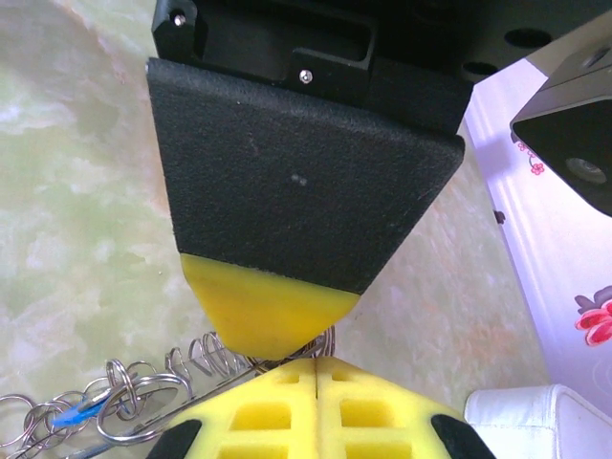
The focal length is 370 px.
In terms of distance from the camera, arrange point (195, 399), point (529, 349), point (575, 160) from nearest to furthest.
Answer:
point (575, 160)
point (195, 399)
point (529, 349)

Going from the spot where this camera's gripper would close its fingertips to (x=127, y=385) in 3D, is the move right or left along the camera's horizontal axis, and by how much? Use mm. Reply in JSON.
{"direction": "left", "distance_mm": 114}

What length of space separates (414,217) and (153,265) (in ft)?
0.774

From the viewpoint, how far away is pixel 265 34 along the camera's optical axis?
6.9cm

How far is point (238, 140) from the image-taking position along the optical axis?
6.5 cm

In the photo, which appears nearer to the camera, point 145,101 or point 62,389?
point 62,389

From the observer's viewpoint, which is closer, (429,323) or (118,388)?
(118,388)

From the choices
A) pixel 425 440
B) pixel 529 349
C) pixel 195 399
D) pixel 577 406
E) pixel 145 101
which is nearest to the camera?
pixel 425 440

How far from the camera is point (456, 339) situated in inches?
17.48

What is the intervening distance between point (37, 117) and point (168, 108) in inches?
10.01

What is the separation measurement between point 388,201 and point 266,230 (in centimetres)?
2.3

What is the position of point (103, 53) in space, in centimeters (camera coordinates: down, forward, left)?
(-14.4, 30.0, 16.7)

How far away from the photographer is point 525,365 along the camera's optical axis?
51.9 cm

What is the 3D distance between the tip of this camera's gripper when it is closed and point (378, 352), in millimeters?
289

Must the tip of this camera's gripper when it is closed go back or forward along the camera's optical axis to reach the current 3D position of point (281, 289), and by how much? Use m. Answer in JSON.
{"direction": "back", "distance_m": 0.022}

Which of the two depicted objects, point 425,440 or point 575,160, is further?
point 575,160

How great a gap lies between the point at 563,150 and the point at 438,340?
1.214ft

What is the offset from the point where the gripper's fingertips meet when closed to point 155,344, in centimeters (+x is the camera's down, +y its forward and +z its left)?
(3.9, 15.3, 10.3)

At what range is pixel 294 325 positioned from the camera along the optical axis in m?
0.078

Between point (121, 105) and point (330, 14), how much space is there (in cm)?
28.1

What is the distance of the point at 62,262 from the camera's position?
23.1 centimetres

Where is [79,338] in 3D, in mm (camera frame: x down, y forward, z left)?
(65, 222, 137)

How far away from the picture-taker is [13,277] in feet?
0.699

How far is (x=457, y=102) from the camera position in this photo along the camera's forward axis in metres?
0.069

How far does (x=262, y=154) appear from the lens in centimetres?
6.6

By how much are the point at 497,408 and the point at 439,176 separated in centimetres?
40.6

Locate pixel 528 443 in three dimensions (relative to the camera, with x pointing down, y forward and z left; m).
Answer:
(0.195, 0.338, -0.201)
